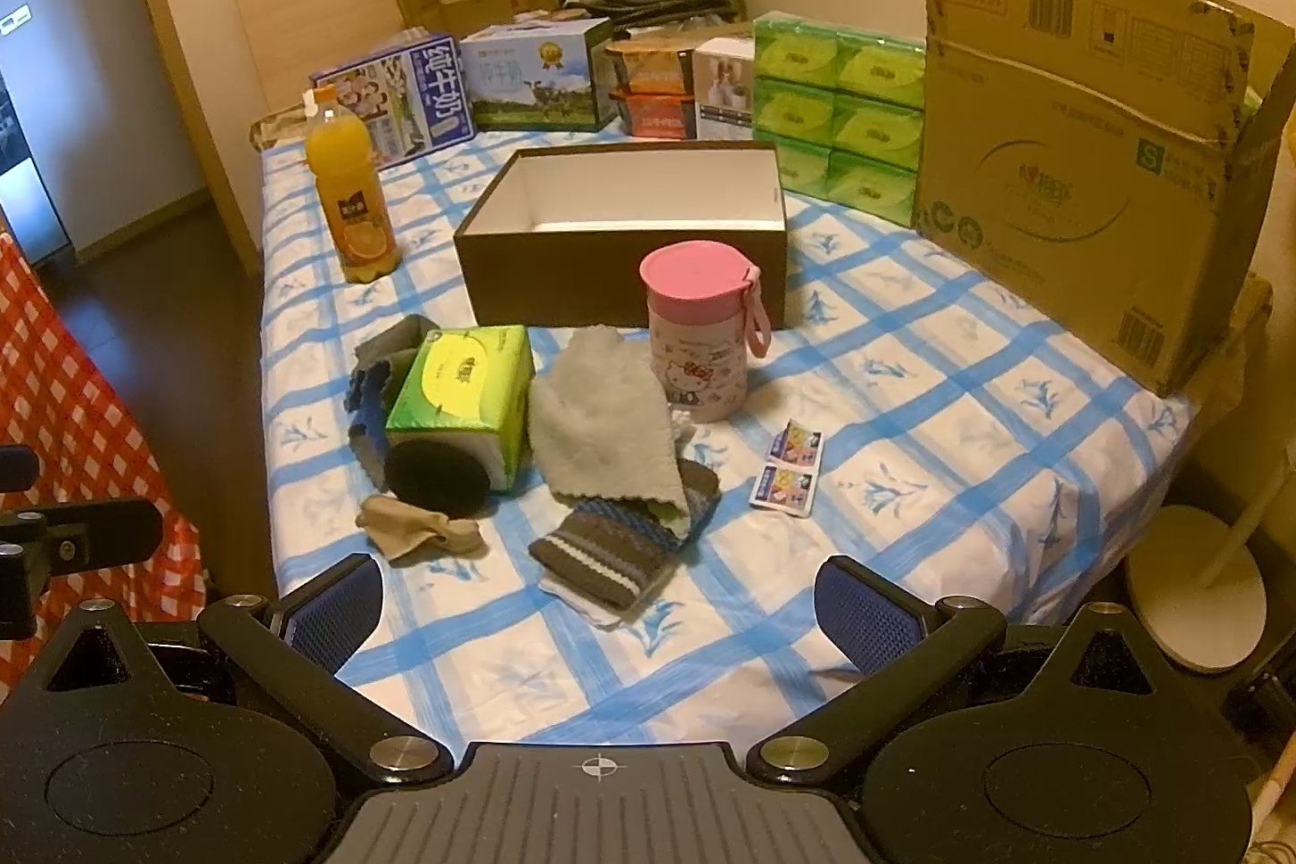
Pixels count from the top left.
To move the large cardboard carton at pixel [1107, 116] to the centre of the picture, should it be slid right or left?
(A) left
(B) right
A
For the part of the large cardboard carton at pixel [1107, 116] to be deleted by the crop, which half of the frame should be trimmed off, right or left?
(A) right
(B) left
A
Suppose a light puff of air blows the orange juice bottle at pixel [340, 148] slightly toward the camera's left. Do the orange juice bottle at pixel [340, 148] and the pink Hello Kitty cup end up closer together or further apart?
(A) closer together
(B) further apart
B
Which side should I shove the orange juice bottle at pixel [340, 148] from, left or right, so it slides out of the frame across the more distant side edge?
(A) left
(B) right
A
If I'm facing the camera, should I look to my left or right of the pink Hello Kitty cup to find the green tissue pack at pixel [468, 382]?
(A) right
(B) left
A
